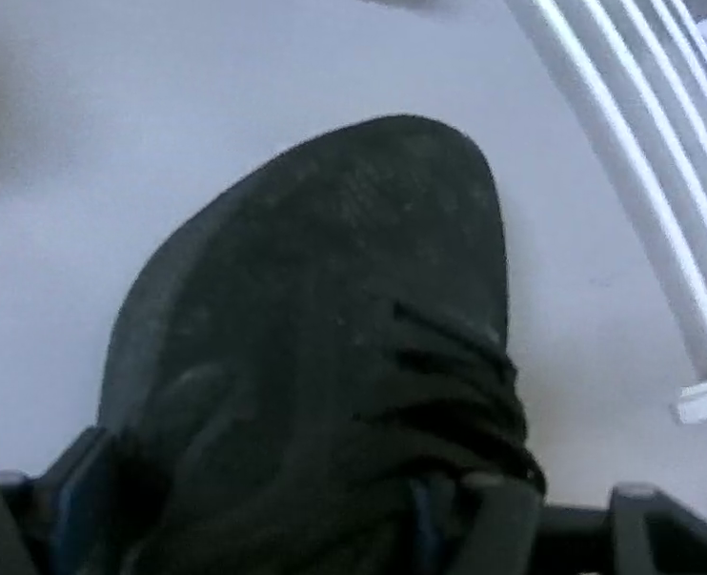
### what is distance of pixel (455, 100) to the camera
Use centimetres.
34

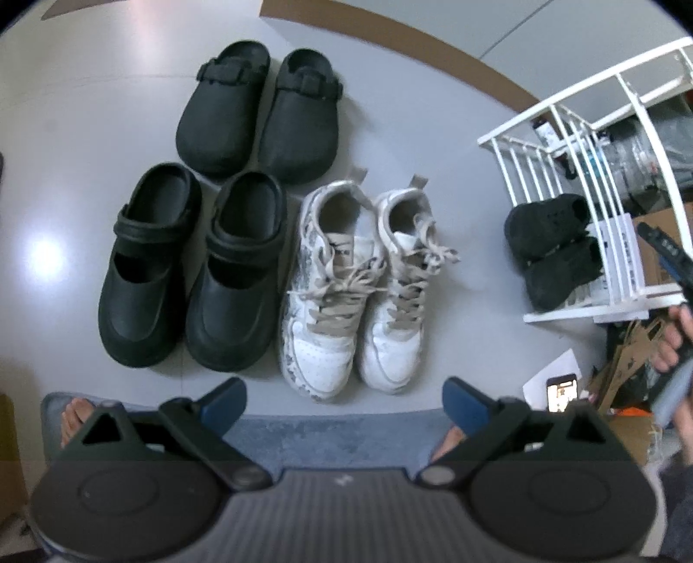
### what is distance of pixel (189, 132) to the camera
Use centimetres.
35

